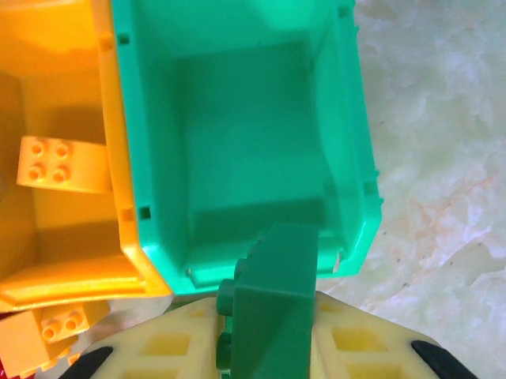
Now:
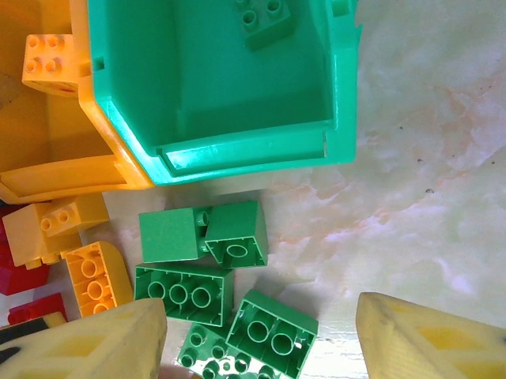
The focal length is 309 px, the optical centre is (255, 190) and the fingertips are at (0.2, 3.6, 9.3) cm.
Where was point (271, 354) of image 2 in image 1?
out of view
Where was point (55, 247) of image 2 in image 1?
[56, 351]
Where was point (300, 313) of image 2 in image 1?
out of view
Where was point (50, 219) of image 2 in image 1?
[53, 326]
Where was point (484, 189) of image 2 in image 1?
[444, 284]
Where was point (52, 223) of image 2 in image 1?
[56, 330]
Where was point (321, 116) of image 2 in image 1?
[321, 222]
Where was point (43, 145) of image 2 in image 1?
[30, 237]
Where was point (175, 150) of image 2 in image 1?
[199, 268]
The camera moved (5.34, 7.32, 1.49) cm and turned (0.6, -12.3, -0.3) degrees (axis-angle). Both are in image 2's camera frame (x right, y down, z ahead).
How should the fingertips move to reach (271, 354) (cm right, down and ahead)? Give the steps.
Same point in image 1: out of view, so can't triangulate
Depth ≈ 18.7 cm
Right of the camera = (x - centre x) × depth / focal length = (271 - 255) × 18.7 / 309 = 1.0 cm
Down from the camera = (y - centre y) × depth / focal length = (354 - 190) × 18.7 / 309 = 9.9 cm
From the fingertips = (right, down, depth) - fingertips = (1.0, 9.9, 18.7) - (0.2, 3.6, 9.3) = (0.8, 6.3, 9.4) cm
Is that point where the fingertips would close? no
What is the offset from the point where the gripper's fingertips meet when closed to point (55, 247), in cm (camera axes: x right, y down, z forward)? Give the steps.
Same point in image 1: (56, 351)
Lens distortion: small
With the camera's turn undone = (56, 351) rotated by (-0.6, 12.3, 0.3) degrees = (138, 337)
Parallax in y = 337 - 247 = 90 px
Pixels from centre = 337 - 190 = 147 px
Depth = (focal length × move down - pixels from centre × move ahead) / parallax = (309 × 7.32 - 147 × 1.49) / 90 = (2261.88 - 219.03) / 90 = 2042.85 / 90 = 22.7 cm
Right of the camera ≈ -14.9 cm
Down from the camera ≈ 4.3 cm
From the fingertips = (right, down, depth) - fingertips = (-14.9, 4.3, 22.7) - (0.2, 3.6, 9.3) = (-15.1, 0.7, 13.4) cm
Is that point where the fingertips would close? no
